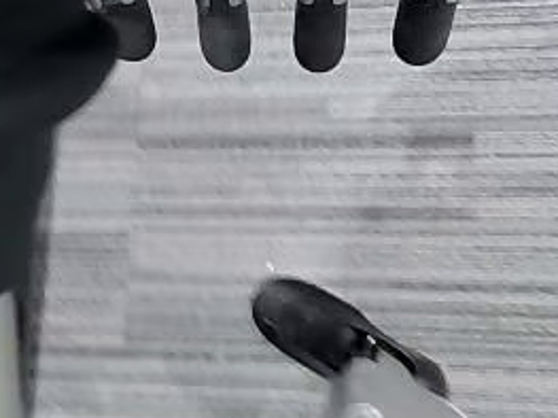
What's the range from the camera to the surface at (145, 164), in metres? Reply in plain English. In this image, the depth of the surface at (145, 164) is roughly 0.650 m.
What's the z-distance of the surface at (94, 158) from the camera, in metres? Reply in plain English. Relative to the camera, the surface at (94, 158) sits at a depth of 0.661 m.
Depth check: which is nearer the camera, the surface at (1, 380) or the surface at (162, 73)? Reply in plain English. Looking at the surface at (1, 380) and the surface at (162, 73), what sits nearer the lens is the surface at (1, 380).
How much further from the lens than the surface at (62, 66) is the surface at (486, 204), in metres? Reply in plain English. The range offset of the surface at (486, 204) beyond the surface at (62, 66) is 0.532 m.
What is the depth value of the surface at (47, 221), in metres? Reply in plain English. From where the picture was taken, the surface at (47, 221) is about 0.658 m away.
